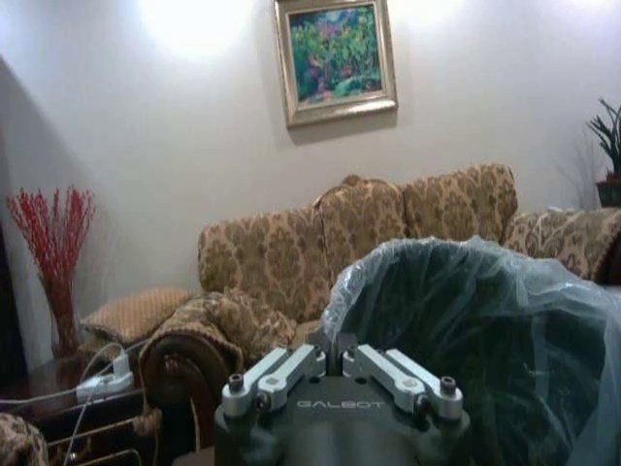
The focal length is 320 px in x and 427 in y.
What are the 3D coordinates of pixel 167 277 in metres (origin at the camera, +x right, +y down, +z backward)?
(-0.980, 0.209, -2.097)

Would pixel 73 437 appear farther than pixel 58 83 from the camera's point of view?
No

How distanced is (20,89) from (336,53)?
2.01 m

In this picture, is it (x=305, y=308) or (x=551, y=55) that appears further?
(x=551, y=55)

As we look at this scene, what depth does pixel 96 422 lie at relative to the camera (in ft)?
4.07

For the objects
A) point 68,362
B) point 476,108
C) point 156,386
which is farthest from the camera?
point 476,108

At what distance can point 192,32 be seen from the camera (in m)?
2.08

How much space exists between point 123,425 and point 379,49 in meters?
2.23

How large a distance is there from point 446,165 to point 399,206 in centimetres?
63.1

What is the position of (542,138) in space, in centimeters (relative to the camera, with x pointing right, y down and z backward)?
(180.1, -57.2, -246.0)

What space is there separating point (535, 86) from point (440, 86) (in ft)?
2.60

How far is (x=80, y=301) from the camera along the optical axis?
2024 millimetres

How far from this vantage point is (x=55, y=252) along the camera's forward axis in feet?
6.00

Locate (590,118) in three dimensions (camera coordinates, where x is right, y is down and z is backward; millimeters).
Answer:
(2219, -700, -2511)

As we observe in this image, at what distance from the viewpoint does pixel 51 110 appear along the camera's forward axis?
1.98 metres

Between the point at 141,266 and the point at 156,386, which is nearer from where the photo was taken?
the point at 156,386

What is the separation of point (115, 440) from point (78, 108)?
159.8 centimetres

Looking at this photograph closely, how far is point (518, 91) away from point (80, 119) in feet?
10.24

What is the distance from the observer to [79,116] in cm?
200.0

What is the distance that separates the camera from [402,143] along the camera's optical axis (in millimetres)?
2313

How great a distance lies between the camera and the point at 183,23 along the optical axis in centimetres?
207.5

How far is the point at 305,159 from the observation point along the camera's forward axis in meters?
2.22

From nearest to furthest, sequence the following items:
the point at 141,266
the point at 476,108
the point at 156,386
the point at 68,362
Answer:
the point at 156,386, the point at 68,362, the point at 141,266, the point at 476,108
